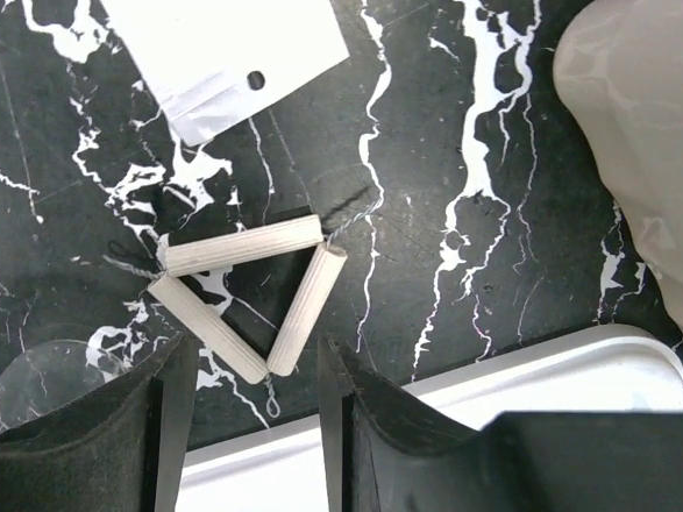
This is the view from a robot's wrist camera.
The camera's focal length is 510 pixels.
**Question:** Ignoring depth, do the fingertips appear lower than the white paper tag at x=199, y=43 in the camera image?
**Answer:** yes

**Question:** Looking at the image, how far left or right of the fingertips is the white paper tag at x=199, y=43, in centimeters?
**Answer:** 1.6 to the left

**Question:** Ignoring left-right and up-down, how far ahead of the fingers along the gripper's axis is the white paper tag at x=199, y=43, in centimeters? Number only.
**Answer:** 7.1

